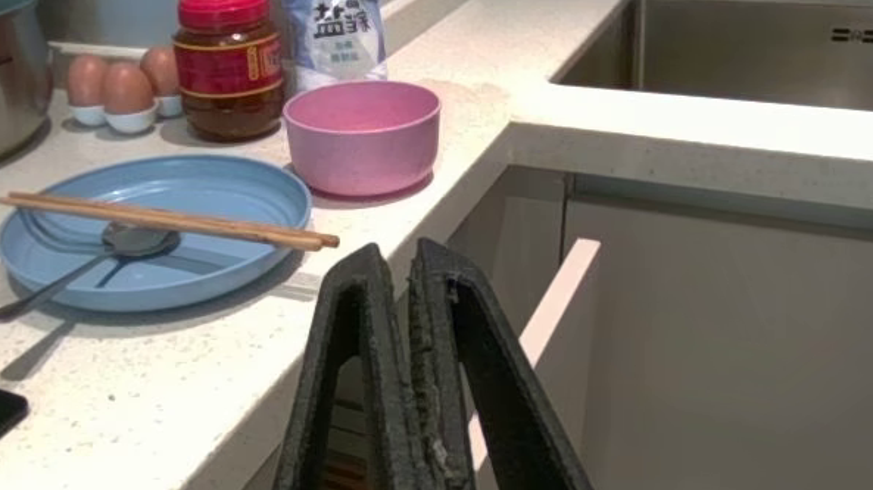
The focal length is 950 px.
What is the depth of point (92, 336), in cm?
54.5
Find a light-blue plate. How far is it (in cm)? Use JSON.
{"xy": [223, 187], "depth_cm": 70.0}
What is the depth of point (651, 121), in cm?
77.1
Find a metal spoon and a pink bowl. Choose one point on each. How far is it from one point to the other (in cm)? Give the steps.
Metal spoon: at (131, 242), depth ≈ 61.5 cm
Pink bowl: at (380, 136), depth ≈ 65.2 cm
Gap across the image ≈ 18.1 cm
Depth gap = 65.2 − 61.5 = 3.7 cm
Distance = √(gap across the image² + depth gap²) = √(18.1² + 3.7²) = 18.5 cm
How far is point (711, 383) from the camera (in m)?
0.853
